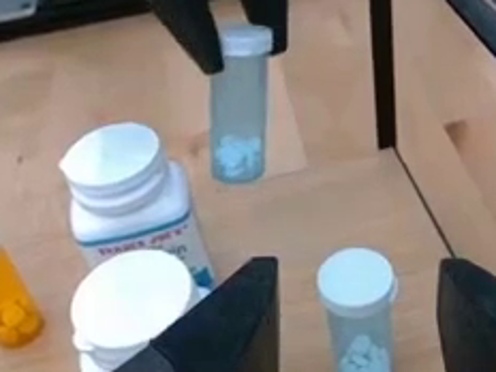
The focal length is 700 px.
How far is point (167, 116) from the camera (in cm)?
51.8
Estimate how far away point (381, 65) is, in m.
0.349
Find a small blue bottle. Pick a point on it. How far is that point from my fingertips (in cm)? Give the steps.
Where the fingertips would meet: at (355, 298), depth ~ 11.0 cm
Small blue bottle: at (353, 319), depth ~ 23.7 cm
Forward = object depth - fingertip depth = 23.7 - 11.0 = 12.7 cm
Right of the fingertips ~ 1.1 cm
Down from the fingertips ~ 3.0 cm
Distance = sqrt(forward**2 + right**2 + down**2) = sqrt(12.7**2 + 1.1**2 + 3.0**2) = 13.1 cm
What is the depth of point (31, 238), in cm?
43.5
